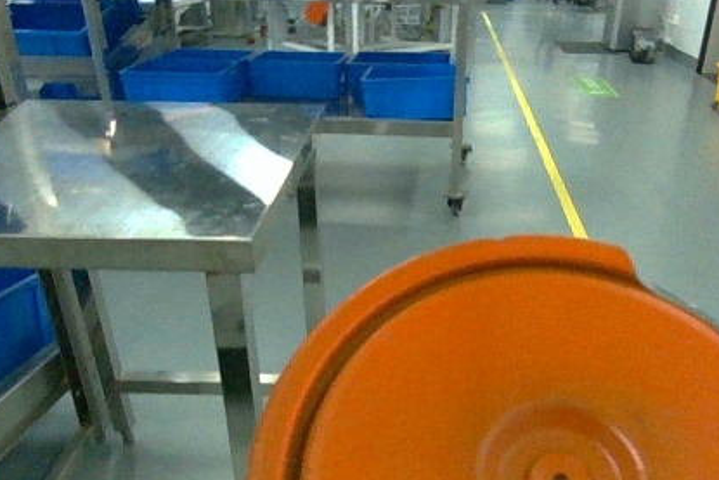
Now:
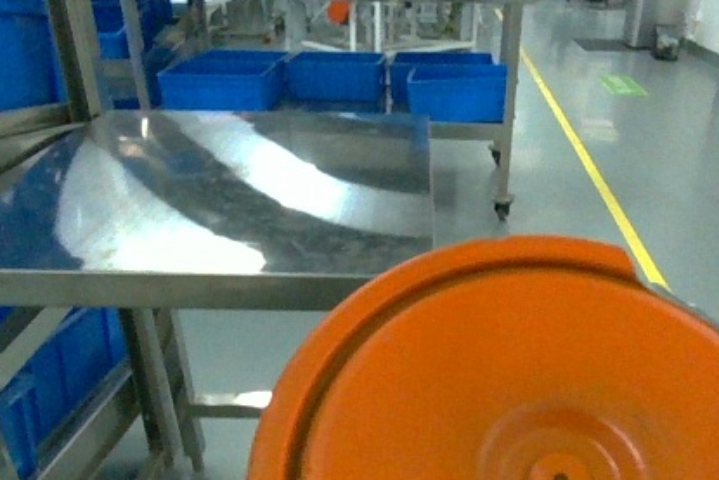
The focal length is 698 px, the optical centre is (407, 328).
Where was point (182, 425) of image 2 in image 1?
[110, 401]
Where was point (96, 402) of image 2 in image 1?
[20, 376]
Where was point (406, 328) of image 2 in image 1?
moved
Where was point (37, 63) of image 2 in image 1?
out of view
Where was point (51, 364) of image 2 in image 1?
out of view
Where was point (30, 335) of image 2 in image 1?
out of view
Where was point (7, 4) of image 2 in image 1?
out of view
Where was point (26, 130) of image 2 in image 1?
out of view
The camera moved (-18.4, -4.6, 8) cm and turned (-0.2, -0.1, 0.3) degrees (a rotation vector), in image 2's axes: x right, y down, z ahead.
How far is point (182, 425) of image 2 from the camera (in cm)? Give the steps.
In image 1: (110, 401)
Lens distortion: small
With the camera's turn undone = (110, 401) rotated by (0.2, 0.1, -0.3) degrees = (112, 400)
Shift in x = 112 − 182 = -70 px
Pixels from centre = 112 − 407 = -295 px
Depth = (focal length × move right − pixels from centre × move ahead) ÷ shift = (698 × (-18.4) − (-295) × 8) ÷ (-70) = (-12843.2 − (-2360)) ÷ (-70) = -10483.2 ÷ (-70) = 149.8 cm
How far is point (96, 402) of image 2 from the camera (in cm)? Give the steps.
In image 1: (20, 376)
Lens distortion: small
With the camera's turn undone = (20, 376) rotated by (0.2, 0.1, -0.3) degrees = (22, 376)
Shift in x = 22 − 96 = -74 px
Pixels from centre = 22 − 407 = -385 px
Depth = (focal length × move right − pixels from centre × move ahead) ÷ shift = (698 × (-18.4) − (-385) × 8) ÷ (-74) = (-12843.2 − (-3080)) ÷ (-74) = -9763.2 ÷ (-74) = 131.9 cm
